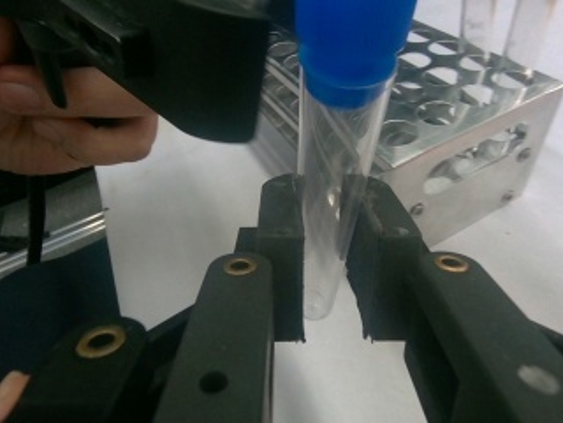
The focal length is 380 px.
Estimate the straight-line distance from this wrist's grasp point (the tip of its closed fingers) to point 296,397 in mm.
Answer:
96

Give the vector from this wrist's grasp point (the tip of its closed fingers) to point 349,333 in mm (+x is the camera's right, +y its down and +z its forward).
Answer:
(20, 53, 74)

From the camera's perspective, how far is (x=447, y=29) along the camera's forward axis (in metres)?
0.385

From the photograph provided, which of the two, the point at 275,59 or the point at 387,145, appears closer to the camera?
the point at 387,145

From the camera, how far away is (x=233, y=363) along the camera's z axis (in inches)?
1.99

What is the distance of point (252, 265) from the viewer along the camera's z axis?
0.071m

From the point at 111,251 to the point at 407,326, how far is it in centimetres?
22.1

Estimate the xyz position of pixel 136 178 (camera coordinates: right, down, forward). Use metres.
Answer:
(-0.113, -0.025, 0.301)

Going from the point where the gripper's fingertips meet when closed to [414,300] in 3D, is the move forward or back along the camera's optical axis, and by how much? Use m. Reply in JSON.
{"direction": "back", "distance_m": 0.037}

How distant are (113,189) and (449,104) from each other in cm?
24.2

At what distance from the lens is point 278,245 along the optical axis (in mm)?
68

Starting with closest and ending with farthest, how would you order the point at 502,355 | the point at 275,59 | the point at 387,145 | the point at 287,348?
the point at 502,355 < the point at 387,145 < the point at 287,348 < the point at 275,59

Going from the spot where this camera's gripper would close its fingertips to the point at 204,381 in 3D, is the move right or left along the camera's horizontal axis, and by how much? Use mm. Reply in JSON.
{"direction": "left", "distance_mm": 23}

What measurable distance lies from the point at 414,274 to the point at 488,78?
0.155 m

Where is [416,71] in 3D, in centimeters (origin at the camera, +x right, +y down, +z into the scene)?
(7.1, -7.4, 19.9)

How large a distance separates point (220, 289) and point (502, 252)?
0.187m

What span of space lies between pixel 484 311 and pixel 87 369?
0.196 feet

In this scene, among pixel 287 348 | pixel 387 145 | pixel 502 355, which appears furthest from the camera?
pixel 287 348

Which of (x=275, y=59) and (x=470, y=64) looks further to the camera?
(x=275, y=59)

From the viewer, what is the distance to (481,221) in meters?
0.217

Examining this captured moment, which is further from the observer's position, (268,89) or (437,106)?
(268,89)

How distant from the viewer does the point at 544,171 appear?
23.5 centimetres

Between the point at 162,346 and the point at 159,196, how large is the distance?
0.752 feet

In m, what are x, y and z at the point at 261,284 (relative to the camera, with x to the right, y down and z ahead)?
(-0.003, 0.013, 0.066)

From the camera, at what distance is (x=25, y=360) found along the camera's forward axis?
25.7 cm

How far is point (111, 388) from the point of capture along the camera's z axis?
0.164 feet

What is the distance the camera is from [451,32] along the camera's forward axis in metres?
0.380
